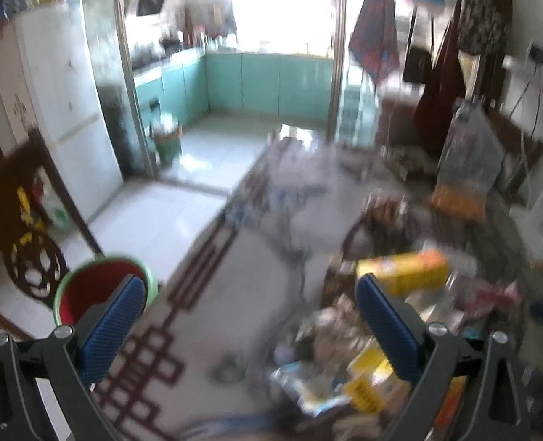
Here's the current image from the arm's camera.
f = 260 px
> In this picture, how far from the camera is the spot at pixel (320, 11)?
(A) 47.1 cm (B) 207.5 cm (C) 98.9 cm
(B)
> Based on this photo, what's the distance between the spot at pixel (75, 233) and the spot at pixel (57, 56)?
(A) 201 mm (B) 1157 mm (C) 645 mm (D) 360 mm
(B)
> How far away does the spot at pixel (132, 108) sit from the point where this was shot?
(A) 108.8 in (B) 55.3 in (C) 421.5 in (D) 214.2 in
(B)
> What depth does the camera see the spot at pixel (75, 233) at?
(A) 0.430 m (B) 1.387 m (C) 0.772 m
(B)
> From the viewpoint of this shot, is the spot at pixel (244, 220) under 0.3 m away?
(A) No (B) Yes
(A)
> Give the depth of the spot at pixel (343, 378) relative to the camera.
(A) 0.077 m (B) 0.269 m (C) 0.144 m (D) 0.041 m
(B)
